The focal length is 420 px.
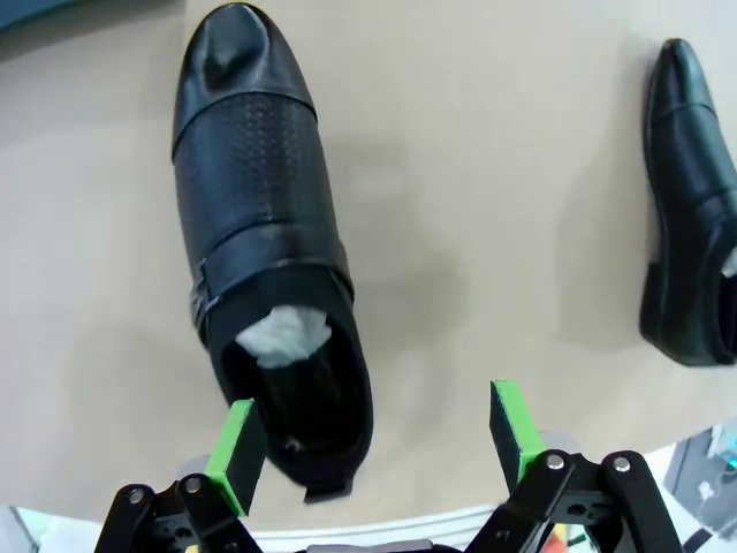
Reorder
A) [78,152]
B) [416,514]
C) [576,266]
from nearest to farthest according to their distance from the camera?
1. [78,152]
2. [576,266]
3. [416,514]

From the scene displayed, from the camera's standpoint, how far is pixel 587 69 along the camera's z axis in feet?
0.86

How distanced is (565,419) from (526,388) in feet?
0.20

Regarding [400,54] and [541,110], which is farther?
[541,110]

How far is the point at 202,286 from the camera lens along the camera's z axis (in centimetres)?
18.3

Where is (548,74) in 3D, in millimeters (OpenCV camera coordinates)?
(130, -152, 260)

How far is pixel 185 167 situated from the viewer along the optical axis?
199 mm

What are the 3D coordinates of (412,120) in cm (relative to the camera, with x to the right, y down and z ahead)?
(2.7, -10.4, 25.3)

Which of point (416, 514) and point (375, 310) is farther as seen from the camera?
point (416, 514)

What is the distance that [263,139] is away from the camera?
19.2 centimetres

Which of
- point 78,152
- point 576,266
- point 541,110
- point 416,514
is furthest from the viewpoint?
point 416,514

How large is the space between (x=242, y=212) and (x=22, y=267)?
19.9cm

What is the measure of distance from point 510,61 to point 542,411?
0.28 metres

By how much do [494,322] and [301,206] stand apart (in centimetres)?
17.2

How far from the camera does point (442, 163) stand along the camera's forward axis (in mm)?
262

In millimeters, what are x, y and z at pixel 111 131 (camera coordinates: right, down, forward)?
(-168, -98, 222)

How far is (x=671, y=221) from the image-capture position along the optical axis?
26.7cm

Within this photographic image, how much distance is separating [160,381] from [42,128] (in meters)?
0.20

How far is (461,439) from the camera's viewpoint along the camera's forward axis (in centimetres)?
31.0

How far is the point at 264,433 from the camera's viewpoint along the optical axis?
141 mm

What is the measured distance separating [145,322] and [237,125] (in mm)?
147

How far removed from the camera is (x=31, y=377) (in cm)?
24.3

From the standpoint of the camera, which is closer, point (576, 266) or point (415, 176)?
point (415, 176)
